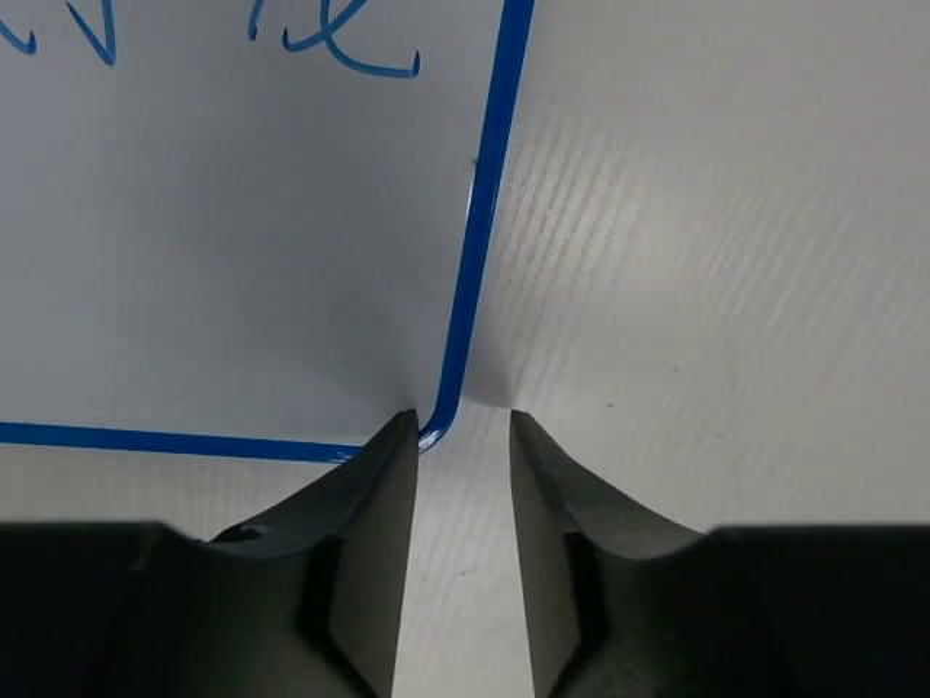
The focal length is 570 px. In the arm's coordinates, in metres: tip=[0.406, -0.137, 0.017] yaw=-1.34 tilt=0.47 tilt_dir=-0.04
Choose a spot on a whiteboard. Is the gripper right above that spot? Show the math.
Whiteboard: at (240, 204)
Where the gripper would land: (457, 404)
Error right in the picture: about -0.048 m
Error up in the picture: about 0.057 m
Picture right, in the arm's axes = (cos(yaw), sin(yaw)) = (cos(-1.34), sin(-1.34)) = (0.229, -0.973)
Picture up, in the arm's axes = (-sin(yaw), cos(yaw)) = (0.973, 0.229)
Move = error right * picture right + error up * picture up = -0.048 * (0.229, -0.973) + 0.057 * (0.973, 0.229) = (0.044, 0.060) m
New position = tip + move = (0.406, -0.137) + (0.044, 0.060) = (0.450, -0.077) m
Length of the move = sqrt(0.044^2 + 0.060^2) = 0.074 m
Lined up (within 0.02 m)? 0.074 >= 0.02, so no
